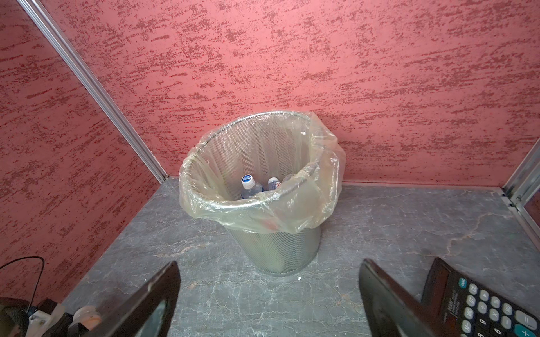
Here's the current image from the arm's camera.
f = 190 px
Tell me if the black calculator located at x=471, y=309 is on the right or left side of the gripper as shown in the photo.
Right

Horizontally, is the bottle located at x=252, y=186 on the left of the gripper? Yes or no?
Yes

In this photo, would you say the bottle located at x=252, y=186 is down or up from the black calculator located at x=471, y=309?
Up

